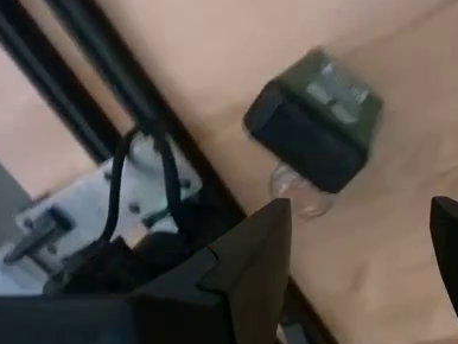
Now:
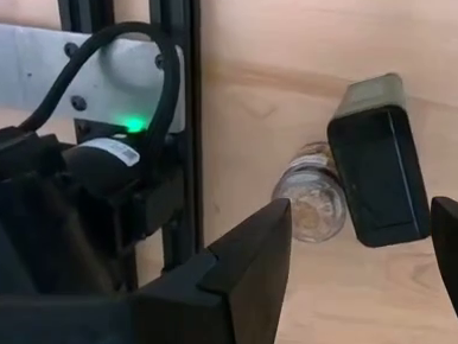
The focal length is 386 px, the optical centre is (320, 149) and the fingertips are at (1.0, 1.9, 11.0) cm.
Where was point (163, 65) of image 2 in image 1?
[158, 149]
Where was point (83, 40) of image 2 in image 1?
[111, 163]
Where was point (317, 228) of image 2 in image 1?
[318, 202]
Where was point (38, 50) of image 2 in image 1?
[94, 188]
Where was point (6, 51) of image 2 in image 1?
[81, 202]
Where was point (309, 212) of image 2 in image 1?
[306, 196]
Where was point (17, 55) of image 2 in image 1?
[87, 200]
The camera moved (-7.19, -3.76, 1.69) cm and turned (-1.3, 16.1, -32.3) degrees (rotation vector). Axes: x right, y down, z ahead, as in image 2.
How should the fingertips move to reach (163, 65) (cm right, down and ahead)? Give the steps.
Match in image 1: (158, 149)
Lens distortion: small
With the camera's turn undone = (158, 149) rotated by (1.3, -16.1, 32.3) degrees = (49, 4)
Shift in x = 49 - 163 = -114 px
Pixels from centre = 49 - 320 = -271 px
Depth = (focal length × move right - pixels from centre × move ahead) / shift = (386 × (-7.19) - (-271) × 1.69) / (-114) = (-2775.34 - (-457.99)) / (-114) = -2317.35 / (-114) = 20.3 cm
Right of the camera = (x - centre x) × depth / focal length = (163 - 320) × 20.3 / 386 = -8.3 cm
Down from the camera = (y - centre y) × depth / focal length = (65 - 149) × 20.3 / 386 = -4.4 cm
Offset = (right, down, depth) - fingertips = (-8.3, -4.4, 20.3) - (1.0, 1.9, 11.0) = (-9.3, -6.3, 9.3) cm
Between the fingers? no
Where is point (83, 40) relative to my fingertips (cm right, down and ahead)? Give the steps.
Match in image 1: (111, 163)
Lens distortion: small
With the camera's turn undone = (111, 163) rotated by (1.3, -16.1, 32.3) degrees = (-18, -17)
Shift in x = -18 - 83 = -101 px
Pixels from centre = -18 - 320 = -338 px
Depth = (focal length × move right - pixels from centre × move ahead) / shift = (386 × (-7.19) - (-338) × 1.69) / (-101) = (-2775.34 - (-571.22)) / (-101) = -2204.12 / (-101) = 21.8 cm
Right of the camera ≈ -13.5 cm
Down from the camera ≈ -6.3 cm
Offset = (right, down, depth) - fingertips = (-13.5, -6.3, 21.8) - (1.0, 1.9, 11.0) = (-14.5, -8.2, 10.8) cm
Between the fingers? no
